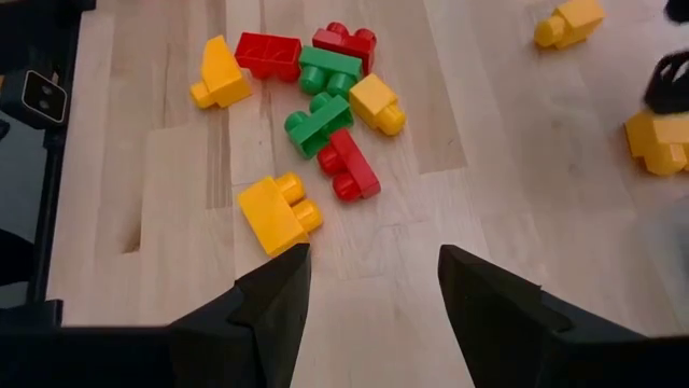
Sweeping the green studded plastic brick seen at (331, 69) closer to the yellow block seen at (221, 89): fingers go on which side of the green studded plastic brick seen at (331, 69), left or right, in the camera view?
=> right
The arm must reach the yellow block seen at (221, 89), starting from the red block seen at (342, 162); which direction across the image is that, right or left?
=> left
